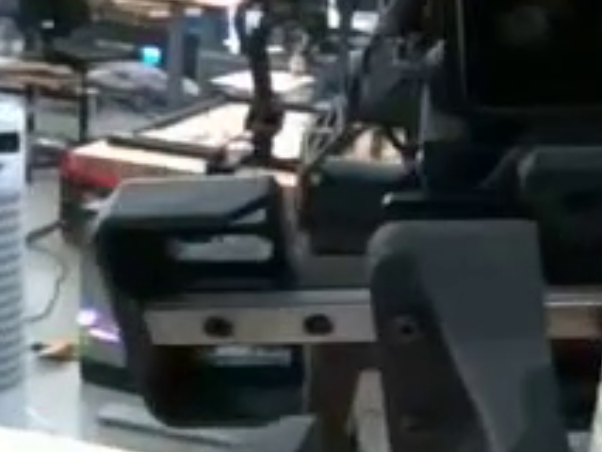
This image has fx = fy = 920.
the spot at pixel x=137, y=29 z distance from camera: 4968 millimetres.
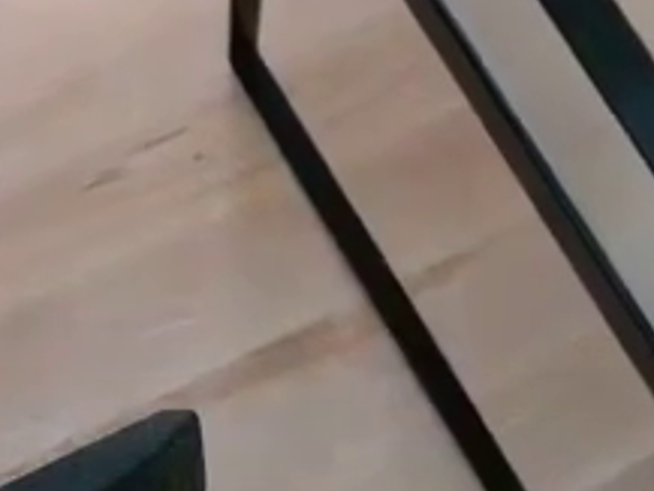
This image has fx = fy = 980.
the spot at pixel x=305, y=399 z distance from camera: 304 millimetres.
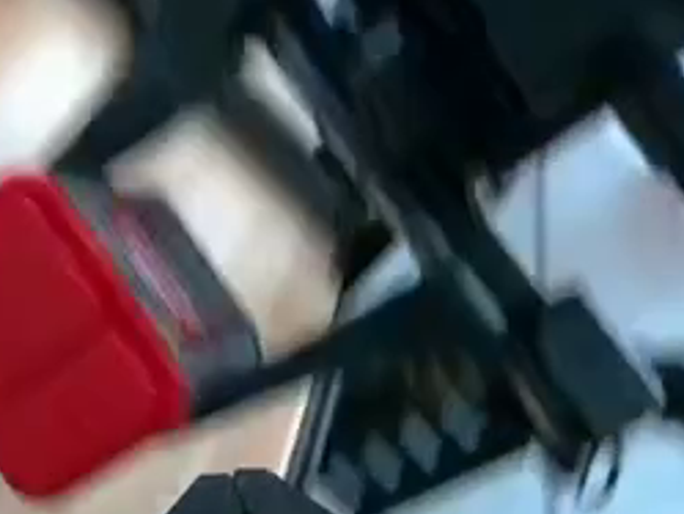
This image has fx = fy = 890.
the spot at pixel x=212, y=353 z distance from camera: 207 millimetres.
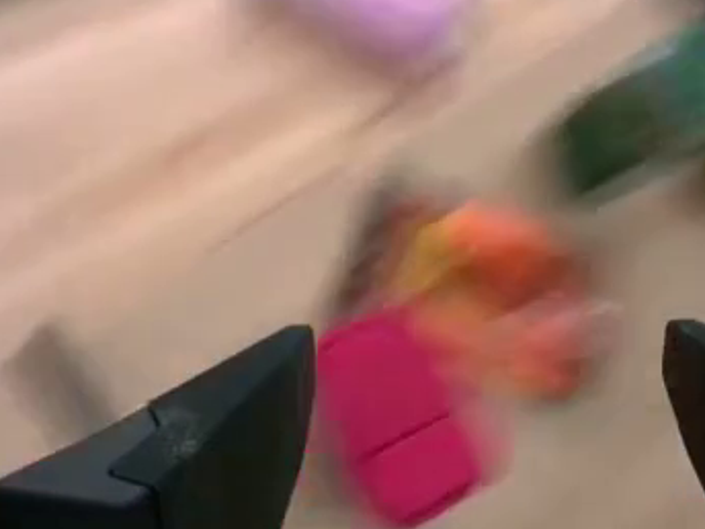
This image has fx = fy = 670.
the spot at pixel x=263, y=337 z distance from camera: 428 millimetres.
